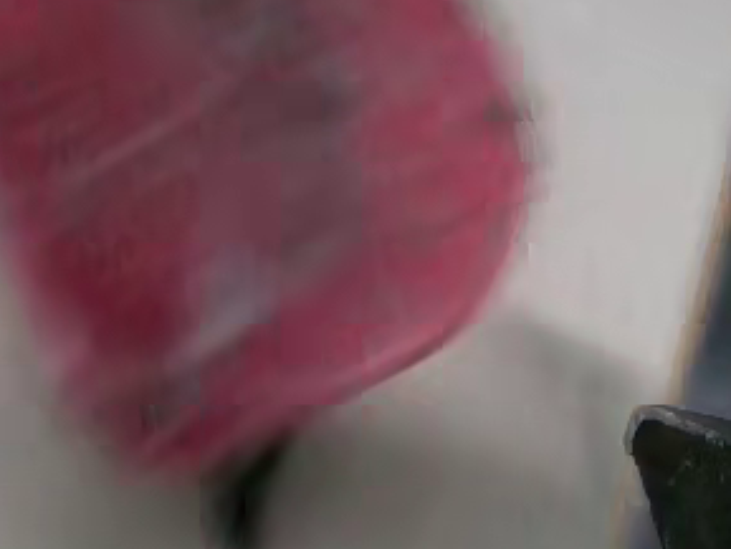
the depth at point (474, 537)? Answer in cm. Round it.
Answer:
11
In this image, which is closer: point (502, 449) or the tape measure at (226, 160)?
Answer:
tape measure at (226, 160)
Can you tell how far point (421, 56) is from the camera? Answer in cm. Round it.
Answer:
10
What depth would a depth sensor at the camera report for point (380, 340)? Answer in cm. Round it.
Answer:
9
